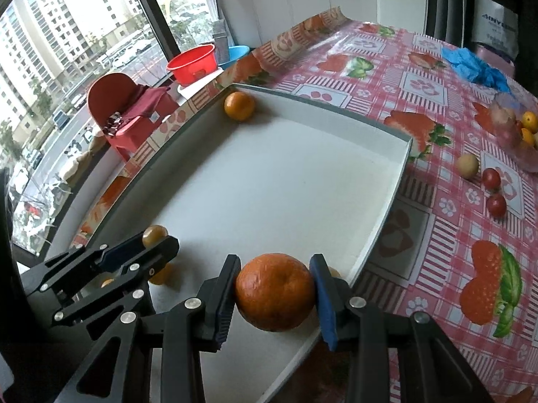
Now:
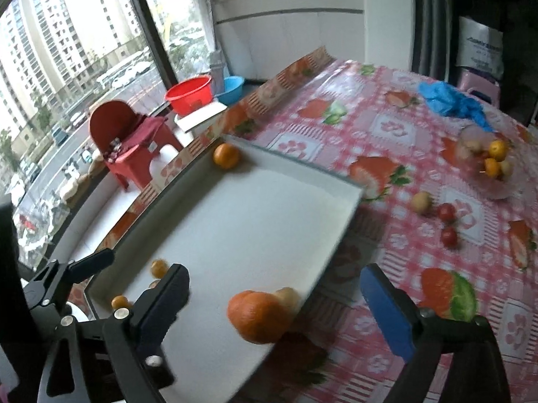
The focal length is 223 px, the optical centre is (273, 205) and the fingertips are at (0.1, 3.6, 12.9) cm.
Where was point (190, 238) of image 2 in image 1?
[197, 201]
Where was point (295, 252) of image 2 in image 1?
[333, 217]
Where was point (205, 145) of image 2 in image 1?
[212, 95]
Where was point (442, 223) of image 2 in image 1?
[486, 190]
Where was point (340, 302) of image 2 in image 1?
[390, 280]
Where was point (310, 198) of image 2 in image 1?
[345, 153]
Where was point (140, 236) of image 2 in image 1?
[135, 203]
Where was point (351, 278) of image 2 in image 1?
[401, 250]
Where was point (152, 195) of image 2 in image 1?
[149, 155]
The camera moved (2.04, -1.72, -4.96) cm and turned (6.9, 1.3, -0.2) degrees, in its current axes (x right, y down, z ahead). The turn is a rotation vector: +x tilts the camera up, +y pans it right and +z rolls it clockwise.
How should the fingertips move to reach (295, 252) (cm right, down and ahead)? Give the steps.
In image 1: (333, 217)
Lens distortion: small
Without the rotation = (333, 217) rotated by (-6.9, -1.3, 0.2) degrees = (328, 244)
Disparity in x = 328 − 295 = 33 px
Pixels from centre = 328 − 273 = 55 px
Depth = (focal length × move right − pixels from centre × move ahead) ÷ disparity = (223 × 2.04 − 55 × (-4.96)) ÷ 33 = (454.92 − (-272.8)) ÷ 33 = 727.72 ÷ 33 = 22.1 cm
Right of the camera = (x − centre x) × depth ÷ focal length = (295 − 273) × 22.1 ÷ 223 = 2.2 cm
Down from the camera = (y − centre y) × depth ÷ focal length = (252 − 205) × 22.1 ÷ 223 = 4.7 cm
From the fingertips = (right, down, depth) − fingertips = (2.2, 4.7, 22.1) − (0.1, 3.6, 12.9) = (2.1, 1.1, 9.2) cm
Between the fingers? no
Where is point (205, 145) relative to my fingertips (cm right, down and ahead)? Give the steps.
In image 1: (212, 95)
Lens distortion: too large to triangulate
Depth ≈ 32.5 cm
Right of the camera ≈ -10.6 cm
Down from the camera ≈ -9.4 cm
From the fingertips = (right, down, depth) − fingertips = (-10.6, -9.4, 32.5) − (0.1, 3.6, 12.9) = (-10.7, -13.0, 19.6) cm
Between the fingers? no
